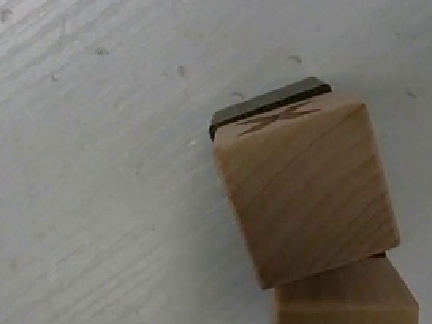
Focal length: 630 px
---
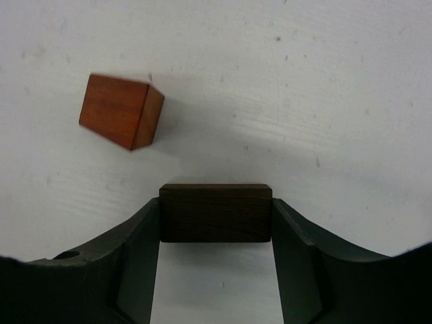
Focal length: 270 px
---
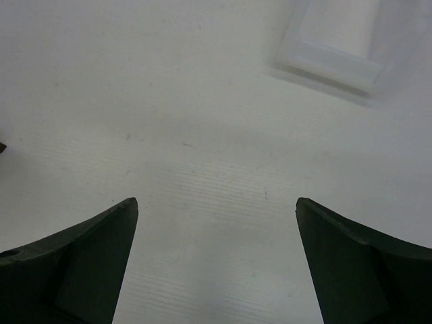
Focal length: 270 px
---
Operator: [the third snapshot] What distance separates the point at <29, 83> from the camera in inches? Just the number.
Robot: 11.0
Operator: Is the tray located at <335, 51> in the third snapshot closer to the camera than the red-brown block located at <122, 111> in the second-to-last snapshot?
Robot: no
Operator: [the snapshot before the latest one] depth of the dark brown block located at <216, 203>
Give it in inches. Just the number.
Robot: 5.2
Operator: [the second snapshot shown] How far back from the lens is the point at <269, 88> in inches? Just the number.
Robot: 5.6
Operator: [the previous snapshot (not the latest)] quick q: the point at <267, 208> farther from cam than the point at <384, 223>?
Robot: no
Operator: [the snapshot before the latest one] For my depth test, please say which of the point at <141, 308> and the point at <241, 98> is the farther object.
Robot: point at <241, 98>
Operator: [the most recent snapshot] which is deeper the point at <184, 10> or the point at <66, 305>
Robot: point at <184, 10>
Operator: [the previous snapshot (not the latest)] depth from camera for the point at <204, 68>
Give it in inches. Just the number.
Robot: 5.4
